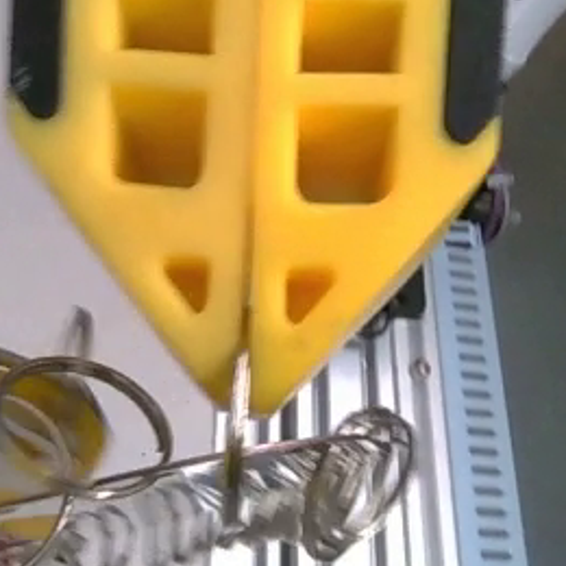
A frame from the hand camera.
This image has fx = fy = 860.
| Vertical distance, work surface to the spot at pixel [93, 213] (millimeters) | 370 |
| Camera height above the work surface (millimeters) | 446 |
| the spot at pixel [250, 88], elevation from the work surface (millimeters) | 380 |
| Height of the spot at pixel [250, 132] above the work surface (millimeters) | 378 |
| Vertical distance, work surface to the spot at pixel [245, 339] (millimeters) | 366 |
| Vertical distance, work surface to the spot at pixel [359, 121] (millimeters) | 381 |
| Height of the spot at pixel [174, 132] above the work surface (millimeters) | 372 |
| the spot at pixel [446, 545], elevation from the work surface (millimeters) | 0 |
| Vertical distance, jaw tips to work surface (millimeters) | 353 |
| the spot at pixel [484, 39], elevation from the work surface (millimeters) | 390 |
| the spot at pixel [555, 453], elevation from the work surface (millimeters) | 0 |
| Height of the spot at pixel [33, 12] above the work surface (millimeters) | 378 |
